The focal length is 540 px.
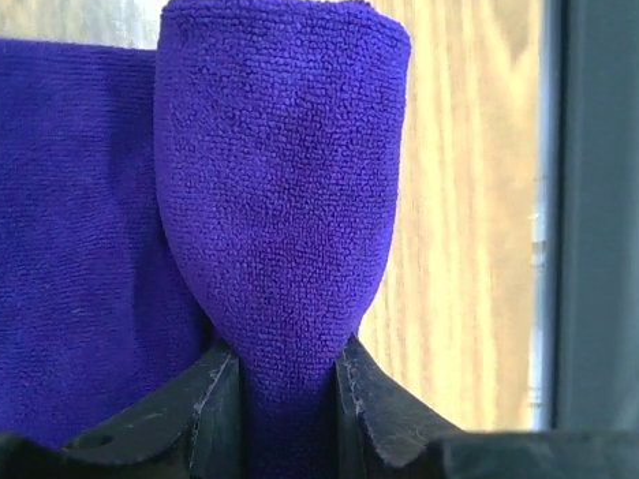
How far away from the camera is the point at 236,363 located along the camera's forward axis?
113 mm

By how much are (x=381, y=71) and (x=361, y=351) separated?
0.061 metres

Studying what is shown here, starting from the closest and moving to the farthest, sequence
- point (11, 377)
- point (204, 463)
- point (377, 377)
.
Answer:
1. point (204, 463)
2. point (377, 377)
3. point (11, 377)

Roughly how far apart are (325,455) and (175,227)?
0.202 feet

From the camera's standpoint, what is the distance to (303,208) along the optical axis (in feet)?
0.369

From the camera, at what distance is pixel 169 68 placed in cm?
11.5

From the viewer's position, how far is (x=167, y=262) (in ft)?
0.473

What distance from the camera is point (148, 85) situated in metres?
0.140

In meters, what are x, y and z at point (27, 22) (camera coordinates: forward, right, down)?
(0.133, -0.072, -0.053)

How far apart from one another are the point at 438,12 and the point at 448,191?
6.3 centimetres

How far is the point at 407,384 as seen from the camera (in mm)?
200

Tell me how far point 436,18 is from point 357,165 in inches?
4.19

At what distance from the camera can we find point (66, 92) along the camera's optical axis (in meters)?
0.131

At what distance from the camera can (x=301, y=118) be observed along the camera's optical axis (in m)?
0.109

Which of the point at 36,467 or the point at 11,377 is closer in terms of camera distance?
the point at 36,467

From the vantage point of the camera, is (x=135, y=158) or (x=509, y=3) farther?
(x=509, y=3)

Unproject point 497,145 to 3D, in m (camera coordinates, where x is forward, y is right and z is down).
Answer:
(0.213, 0.070, -0.037)
